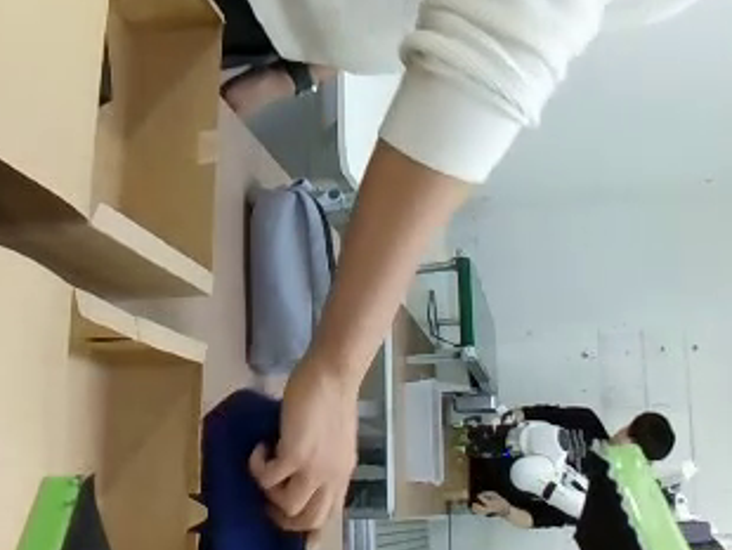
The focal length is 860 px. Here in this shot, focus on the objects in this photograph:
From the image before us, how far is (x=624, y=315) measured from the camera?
3.852 meters

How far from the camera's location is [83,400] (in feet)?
1.897

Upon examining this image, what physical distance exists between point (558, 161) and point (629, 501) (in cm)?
390.9

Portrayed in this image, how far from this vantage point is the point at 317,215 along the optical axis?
1.000 metres

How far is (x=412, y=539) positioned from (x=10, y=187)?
206.7 centimetres

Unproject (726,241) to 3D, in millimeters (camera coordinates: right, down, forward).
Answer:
(1741, -154, 3893)

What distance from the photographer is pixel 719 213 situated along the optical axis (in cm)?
394.1

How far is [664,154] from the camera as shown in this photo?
380.2 cm

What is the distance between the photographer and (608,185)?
159.08 inches

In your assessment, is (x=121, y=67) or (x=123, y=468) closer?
(x=123, y=468)

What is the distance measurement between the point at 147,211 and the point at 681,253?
3656 millimetres

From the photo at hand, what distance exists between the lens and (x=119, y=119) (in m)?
0.670

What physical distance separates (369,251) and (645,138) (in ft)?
10.990

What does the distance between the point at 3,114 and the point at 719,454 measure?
3.743 metres

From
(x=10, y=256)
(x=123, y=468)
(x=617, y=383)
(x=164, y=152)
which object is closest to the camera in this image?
(x=10, y=256)

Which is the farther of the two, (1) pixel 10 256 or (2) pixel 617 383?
(2) pixel 617 383

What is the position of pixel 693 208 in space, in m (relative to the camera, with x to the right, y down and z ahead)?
(1.597, -0.316, 3.969)

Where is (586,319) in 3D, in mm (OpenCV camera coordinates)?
(1022, 208, 3873)

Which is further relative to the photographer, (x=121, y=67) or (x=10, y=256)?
(x=121, y=67)

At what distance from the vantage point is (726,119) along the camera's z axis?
11.598 feet

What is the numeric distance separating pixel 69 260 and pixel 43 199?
5.6cm

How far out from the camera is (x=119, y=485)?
584 millimetres

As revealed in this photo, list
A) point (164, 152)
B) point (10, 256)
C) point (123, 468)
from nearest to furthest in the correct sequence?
point (10, 256), point (123, 468), point (164, 152)
